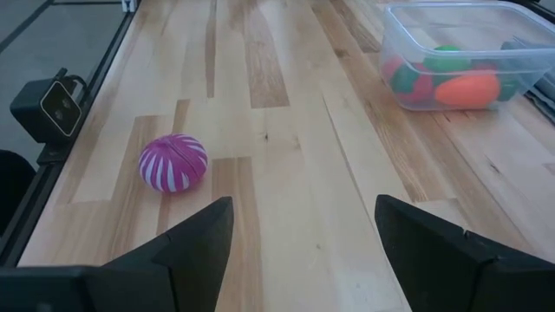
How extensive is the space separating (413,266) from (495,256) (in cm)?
2.5

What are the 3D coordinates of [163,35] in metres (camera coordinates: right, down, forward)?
(-0.182, -0.194, 0.445)

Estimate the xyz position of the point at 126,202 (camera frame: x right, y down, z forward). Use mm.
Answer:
(-133, 38, 245)

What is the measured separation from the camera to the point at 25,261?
8.22 inches

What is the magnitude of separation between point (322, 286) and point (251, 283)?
0.05 metres

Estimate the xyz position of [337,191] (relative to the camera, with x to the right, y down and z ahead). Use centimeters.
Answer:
(5.4, 3.1, 25.8)

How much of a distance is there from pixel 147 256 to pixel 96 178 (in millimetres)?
243

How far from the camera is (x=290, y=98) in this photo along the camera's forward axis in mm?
347

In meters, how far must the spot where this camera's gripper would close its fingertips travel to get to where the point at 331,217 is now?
0.14

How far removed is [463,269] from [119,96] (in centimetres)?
37.9

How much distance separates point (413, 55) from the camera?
0.923 ft

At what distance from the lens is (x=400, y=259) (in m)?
0.09

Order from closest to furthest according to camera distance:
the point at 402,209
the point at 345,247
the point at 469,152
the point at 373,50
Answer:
the point at 402,209
the point at 345,247
the point at 469,152
the point at 373,50

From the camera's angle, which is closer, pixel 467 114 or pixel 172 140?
pixel 172 140

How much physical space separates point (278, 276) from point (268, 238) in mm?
31

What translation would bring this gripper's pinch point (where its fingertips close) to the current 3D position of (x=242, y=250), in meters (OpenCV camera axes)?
(-0.039, 0.053, 0.110)

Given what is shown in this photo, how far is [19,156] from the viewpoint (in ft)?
0.90

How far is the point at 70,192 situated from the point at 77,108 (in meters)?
0.10

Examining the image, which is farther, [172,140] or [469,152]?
[469,152]

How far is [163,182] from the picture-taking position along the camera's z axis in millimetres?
228

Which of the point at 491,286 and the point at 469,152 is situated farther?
the point at 469,152

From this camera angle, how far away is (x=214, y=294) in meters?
0.09

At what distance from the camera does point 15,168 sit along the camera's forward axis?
26.3 centimetres

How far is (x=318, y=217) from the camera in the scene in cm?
24.0

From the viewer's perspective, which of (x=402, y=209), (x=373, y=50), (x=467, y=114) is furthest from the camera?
(x=373, y=50)

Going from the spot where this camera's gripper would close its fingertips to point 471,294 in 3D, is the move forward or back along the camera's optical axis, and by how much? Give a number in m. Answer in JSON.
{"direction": "back", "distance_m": 0.049}

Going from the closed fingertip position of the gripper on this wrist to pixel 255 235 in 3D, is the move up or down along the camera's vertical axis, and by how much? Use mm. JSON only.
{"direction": "down", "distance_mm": 44}
